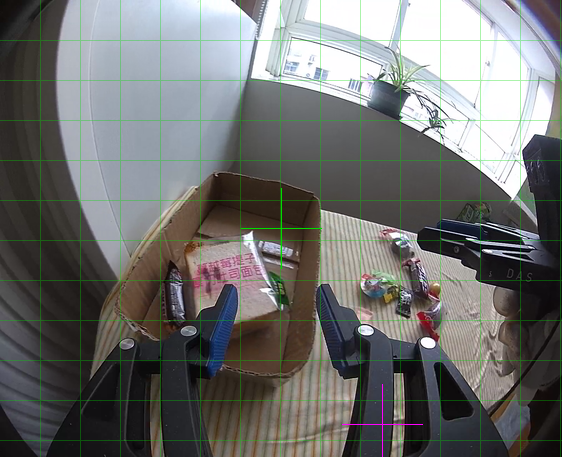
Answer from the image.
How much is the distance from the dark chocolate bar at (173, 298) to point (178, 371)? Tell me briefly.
Roughly 5.9 inches in a straight line.
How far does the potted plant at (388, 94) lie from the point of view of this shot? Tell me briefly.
Looks like 22.1 inches.
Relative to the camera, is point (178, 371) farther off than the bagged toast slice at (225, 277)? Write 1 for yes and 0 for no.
0
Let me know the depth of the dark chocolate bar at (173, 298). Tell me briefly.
Somewhere near 7.3 inches.
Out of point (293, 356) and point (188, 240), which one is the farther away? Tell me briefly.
Point (188, 240) is the farther one.
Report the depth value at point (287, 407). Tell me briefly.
It's about 6.2 inches away.
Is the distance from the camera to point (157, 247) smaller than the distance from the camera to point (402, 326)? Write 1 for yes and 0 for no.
1
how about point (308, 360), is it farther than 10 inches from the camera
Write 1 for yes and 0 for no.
0
